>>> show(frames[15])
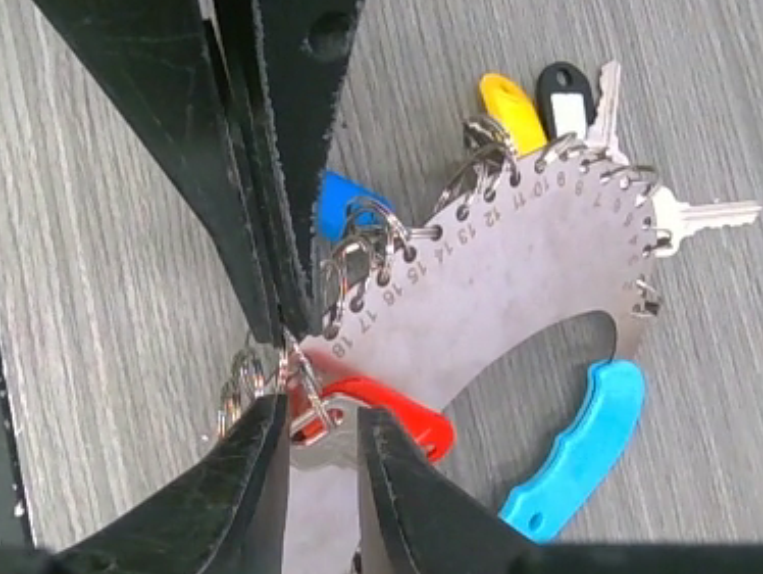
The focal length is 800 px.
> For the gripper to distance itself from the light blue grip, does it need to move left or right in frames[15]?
left
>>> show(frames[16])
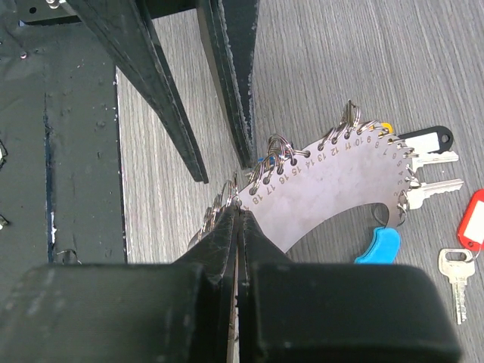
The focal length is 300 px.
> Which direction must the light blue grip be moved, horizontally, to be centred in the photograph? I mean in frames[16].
left
